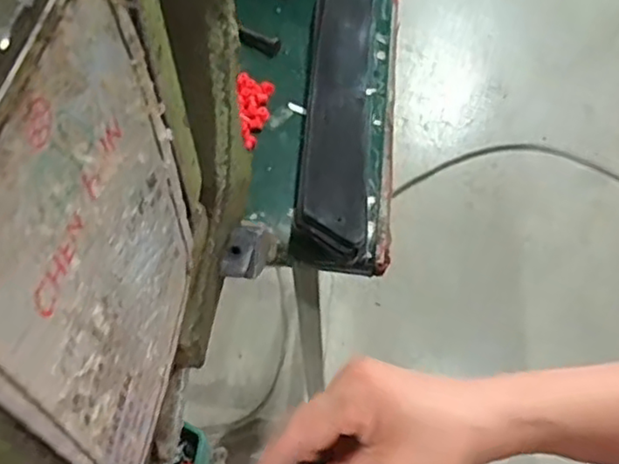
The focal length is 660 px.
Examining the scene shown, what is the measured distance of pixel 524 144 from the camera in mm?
1747

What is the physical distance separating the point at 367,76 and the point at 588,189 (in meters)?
1.095

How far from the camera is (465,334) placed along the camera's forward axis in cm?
147.5

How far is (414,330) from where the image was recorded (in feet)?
4.803

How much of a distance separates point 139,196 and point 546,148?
68.46 inches

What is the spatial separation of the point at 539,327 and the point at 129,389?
1.466m

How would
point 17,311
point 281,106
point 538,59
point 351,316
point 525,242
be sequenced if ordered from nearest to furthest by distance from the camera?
point 17,311 → point 281,106 → point 351,316 → point 525,242 → point 538,59

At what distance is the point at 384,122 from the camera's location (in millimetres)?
736

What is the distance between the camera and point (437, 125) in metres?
1.781

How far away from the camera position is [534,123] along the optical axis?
5.833ft

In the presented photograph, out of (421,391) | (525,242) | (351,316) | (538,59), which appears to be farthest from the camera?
(538,59)

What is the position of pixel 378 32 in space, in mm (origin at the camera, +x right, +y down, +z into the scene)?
(87, -250, 821)

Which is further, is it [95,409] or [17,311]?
[95,409]

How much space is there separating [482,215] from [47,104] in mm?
1609

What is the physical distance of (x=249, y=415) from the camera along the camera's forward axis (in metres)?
1.376

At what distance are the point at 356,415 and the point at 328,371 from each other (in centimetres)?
110.4

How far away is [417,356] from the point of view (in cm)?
143.8

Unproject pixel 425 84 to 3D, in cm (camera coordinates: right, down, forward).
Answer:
(32.9, -41.8, 185.4)

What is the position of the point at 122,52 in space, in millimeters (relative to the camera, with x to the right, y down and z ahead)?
(-36, -34, 127)

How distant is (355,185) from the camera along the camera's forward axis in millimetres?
672

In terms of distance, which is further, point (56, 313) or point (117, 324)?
point (117, 324)

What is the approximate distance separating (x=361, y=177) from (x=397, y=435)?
38.9 cm
